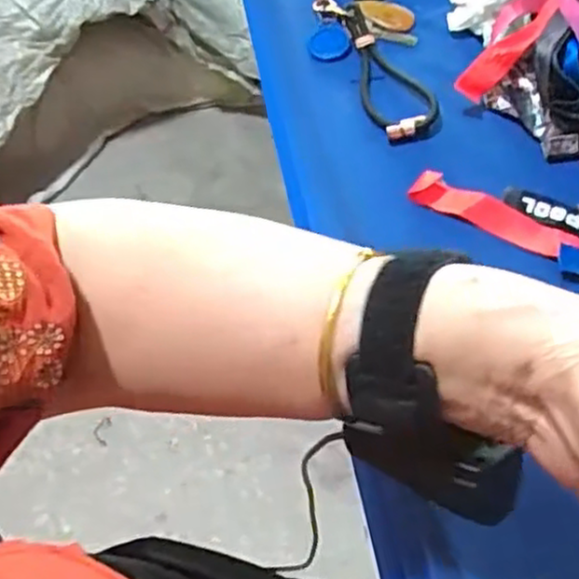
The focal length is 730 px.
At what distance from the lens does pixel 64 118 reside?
1.43 meters

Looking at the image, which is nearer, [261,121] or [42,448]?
[42,448]

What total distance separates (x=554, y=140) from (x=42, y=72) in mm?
1037

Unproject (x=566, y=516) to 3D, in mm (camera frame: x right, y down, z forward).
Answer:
(136, 111, 355)

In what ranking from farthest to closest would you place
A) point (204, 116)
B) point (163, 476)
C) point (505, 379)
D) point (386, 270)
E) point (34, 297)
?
point (204, 116) > point (163, 476) > point (34, 297) > point (386, 270) > point (505, 379)

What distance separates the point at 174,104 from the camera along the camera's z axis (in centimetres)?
144.7

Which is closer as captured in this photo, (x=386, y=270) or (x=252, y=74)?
(x=386, y=270)

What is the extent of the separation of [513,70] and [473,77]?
2.8cm

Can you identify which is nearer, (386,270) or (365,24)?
(386,270)

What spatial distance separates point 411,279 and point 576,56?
267 millimetres

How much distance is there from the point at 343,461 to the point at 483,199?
66.8 centimetres

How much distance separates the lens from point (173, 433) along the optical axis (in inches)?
45.16

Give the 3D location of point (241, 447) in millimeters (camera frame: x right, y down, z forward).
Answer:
(-71, 236, 1135)

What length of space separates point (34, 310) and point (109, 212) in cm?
6.2

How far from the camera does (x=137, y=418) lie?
115.4cm

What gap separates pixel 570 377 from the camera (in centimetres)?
20.7

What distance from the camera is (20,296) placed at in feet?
0.94

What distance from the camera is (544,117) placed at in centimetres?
44.6

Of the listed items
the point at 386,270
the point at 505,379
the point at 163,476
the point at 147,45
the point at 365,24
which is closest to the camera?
the point at 505,379

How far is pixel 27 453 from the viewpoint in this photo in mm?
1172

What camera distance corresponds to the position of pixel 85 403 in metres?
0.36

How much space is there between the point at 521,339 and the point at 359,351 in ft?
0.20

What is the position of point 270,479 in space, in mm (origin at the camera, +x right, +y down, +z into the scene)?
(-26, 283, 1126)
